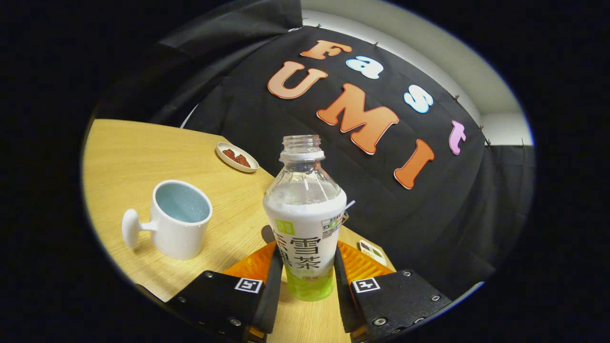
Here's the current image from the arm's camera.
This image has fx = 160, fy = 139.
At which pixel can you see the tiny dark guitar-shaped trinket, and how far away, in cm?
I don't see any tiny dark guitar-shaped trinket in this image.
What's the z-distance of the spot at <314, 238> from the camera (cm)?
Its depth is about 9.3 cm.
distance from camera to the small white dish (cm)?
58.9 cm, roughly.
